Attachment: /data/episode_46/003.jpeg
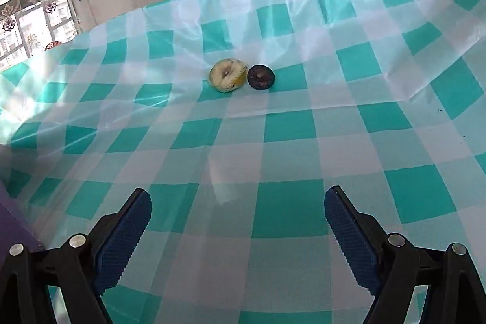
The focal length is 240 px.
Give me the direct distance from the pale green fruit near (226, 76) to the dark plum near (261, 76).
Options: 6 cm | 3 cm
6 cm
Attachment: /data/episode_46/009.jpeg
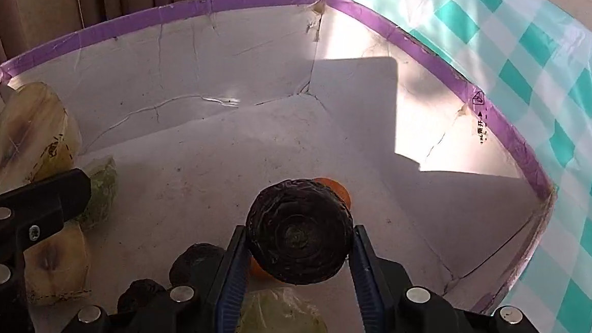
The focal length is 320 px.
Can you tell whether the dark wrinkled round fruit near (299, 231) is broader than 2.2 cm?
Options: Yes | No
Yes
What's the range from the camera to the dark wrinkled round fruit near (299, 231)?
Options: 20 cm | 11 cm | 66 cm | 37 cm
11 cm
